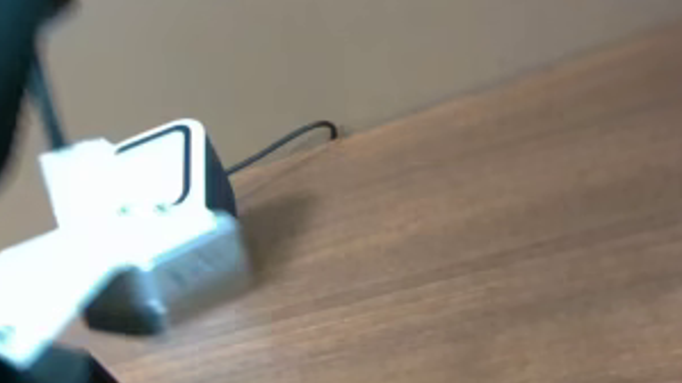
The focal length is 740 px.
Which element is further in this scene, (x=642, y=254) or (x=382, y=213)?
(x=382, y=213)

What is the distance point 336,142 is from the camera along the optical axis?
0.622 meters

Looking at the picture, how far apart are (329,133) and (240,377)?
0.283 m

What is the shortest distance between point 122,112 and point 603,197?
0.400 metres

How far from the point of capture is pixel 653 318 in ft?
1.084

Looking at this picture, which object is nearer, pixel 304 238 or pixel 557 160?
pixel 557 160

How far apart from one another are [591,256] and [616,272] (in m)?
0.018

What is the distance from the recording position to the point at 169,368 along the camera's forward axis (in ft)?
1.417

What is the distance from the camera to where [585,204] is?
422 millimetres

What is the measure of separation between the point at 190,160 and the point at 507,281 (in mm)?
226

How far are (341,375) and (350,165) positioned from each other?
0.232 metres

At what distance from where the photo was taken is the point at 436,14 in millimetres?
583

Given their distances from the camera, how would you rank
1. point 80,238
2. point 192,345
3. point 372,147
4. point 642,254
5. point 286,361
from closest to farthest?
1. point 80,238
2. point 642,254
3. point 286,361
4. point 192,345
5. point 372,147

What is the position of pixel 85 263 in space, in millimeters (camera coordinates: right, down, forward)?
(-69, 19, 192)

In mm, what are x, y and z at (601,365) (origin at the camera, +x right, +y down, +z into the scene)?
(108, 74, 318)

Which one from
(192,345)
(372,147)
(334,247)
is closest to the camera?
(192,345)

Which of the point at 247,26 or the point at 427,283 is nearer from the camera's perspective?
the point at 427,283

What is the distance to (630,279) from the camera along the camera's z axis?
1.171 ft

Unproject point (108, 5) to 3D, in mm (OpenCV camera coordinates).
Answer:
(-187, -148, 586)

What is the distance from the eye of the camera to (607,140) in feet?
1.538

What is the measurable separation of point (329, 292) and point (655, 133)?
0.213 metres

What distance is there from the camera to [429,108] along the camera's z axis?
2.004ft

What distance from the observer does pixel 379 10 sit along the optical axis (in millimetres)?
583
